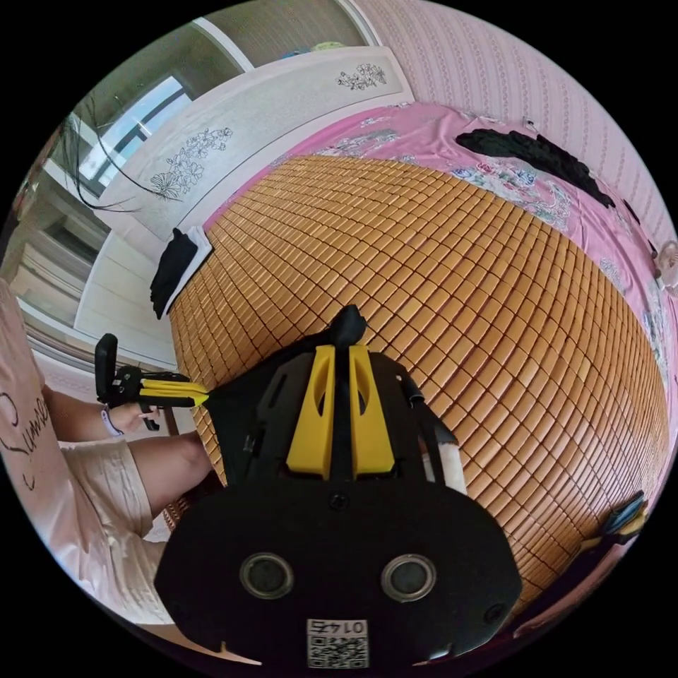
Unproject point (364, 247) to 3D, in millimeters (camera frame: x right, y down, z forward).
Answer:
(52, -194, 359)

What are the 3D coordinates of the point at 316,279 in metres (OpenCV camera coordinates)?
(-0.040, -0.131, 0.373)

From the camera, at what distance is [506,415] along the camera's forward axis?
0.667ft

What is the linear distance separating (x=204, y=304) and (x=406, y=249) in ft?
1.80

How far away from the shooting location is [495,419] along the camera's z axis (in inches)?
8.19

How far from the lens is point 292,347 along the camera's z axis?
0.34 m

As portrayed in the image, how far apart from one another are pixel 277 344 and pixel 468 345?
31.7 centimetres

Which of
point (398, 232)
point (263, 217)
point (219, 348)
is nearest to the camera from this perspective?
point (398, 232)

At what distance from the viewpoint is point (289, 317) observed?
368mm

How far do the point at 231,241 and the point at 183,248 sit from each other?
188 millimetres

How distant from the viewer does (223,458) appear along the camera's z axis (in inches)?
12.58

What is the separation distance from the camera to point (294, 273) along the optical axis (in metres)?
0.40

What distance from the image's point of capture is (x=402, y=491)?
0.05 m

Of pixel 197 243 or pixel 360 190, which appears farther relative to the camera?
pixel 197 243

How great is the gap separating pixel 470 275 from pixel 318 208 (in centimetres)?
40.9

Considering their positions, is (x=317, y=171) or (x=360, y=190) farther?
(x=317, y=171)

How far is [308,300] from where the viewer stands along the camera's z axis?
0.36m

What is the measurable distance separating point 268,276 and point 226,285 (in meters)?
0.16

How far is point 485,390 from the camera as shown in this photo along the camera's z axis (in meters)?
0.23

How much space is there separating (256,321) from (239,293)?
11.8cm

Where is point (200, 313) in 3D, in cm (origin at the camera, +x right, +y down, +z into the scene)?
(-40.0, -9.6, 49.6)

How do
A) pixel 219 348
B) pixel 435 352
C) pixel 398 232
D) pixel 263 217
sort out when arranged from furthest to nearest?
pixel 263 217, pixel 219 348, pixel 398 232, pixel 435 352
